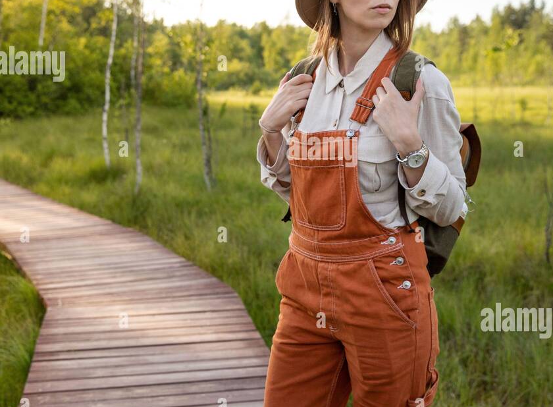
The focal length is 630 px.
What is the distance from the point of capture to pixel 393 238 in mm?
1652

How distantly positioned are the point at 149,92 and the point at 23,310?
1687 centimetres

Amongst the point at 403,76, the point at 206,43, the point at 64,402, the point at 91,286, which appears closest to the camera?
the point at 403,76

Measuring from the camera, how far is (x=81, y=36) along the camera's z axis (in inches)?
953

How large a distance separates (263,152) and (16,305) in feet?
12.2

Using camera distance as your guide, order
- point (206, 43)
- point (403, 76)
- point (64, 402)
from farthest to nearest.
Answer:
1. point (206, 43)
2. point (64, 402)
3. point (403, 76)

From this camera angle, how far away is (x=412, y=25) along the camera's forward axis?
69.8 inches

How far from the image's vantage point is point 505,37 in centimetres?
928

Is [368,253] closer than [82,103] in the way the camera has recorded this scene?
Yes

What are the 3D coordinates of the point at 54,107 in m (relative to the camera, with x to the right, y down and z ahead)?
(-6.89, -3.02, 20.25)

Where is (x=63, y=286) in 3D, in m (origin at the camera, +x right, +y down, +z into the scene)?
(-1.62, 0.63, 5.00)

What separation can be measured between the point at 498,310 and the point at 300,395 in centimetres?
296

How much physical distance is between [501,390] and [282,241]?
2646 mm

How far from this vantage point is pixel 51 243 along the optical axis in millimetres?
6299

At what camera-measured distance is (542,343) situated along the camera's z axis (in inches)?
154

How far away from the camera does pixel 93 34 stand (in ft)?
93.7

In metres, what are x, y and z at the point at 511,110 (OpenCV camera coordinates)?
(7.19, -2.85, 18.91)

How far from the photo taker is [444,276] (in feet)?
16.8

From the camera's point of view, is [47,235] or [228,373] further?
[47,235]

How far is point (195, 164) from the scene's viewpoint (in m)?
10.2

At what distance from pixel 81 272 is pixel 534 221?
4.25 metres

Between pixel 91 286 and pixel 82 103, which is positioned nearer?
pixel 91 286

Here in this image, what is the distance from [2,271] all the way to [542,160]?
7.70 meters
